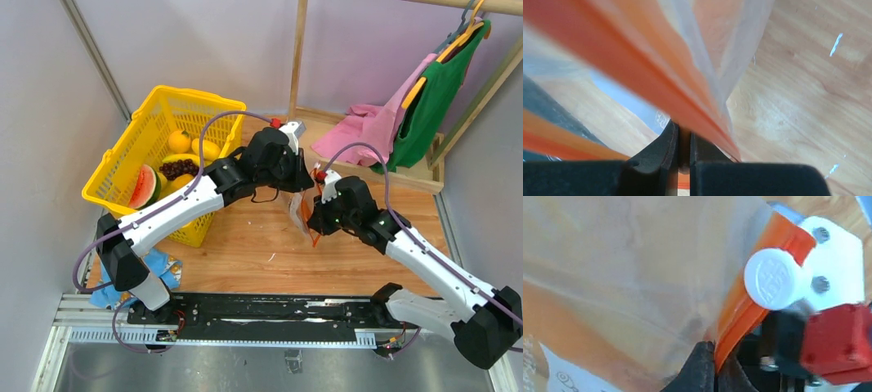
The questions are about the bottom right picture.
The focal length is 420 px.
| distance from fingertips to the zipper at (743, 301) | 31 millimetres. |
